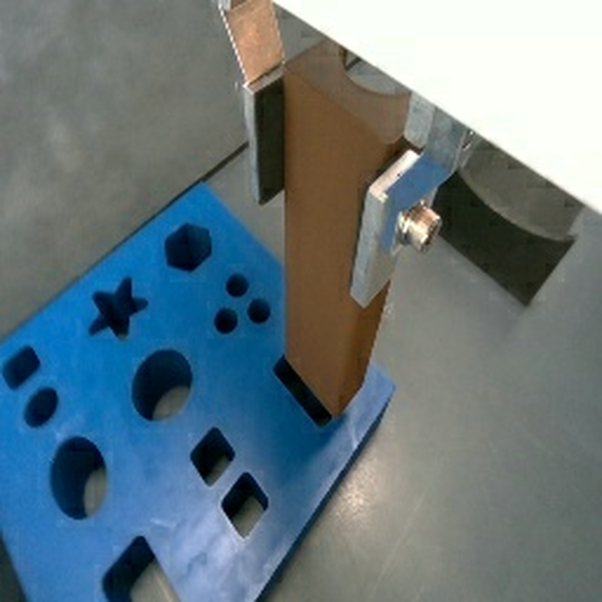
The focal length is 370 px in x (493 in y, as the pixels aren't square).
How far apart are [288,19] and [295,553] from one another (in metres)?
0.46

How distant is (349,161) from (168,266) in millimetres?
223

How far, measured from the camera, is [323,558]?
0.27m

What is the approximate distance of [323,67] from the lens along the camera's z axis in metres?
0.13

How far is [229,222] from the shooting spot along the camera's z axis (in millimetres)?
335

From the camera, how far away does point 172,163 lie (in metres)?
0.40

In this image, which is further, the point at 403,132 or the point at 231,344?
the point at 231,344

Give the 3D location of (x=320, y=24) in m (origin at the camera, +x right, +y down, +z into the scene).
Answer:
(0.007, -0.052, 0.090)

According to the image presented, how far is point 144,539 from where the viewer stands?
23.0 centimetres

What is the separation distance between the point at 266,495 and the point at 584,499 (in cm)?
25.2

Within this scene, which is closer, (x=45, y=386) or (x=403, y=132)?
(x=403, y=132)

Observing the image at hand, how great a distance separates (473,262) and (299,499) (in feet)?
0.89

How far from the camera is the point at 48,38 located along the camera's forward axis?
33.4 centimetres

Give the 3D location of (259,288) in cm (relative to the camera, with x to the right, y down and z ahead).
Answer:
(-2.8, -1.0, 30.4)

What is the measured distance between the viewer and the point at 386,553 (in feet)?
0.88

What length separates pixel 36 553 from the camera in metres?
0.22

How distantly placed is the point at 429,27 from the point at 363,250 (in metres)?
0.06

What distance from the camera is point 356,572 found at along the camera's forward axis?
26.2cm

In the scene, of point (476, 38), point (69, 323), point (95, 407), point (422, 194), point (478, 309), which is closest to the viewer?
point (476, 38)

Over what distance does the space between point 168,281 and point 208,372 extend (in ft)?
0.24

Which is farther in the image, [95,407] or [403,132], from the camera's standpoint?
[95,407]

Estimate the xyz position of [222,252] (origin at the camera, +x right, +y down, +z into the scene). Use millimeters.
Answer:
(-62, -33, 319)

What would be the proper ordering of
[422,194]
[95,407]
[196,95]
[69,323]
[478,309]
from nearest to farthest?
[422,194]
[95,407]
[69,323]
[478,309]
[196,95]
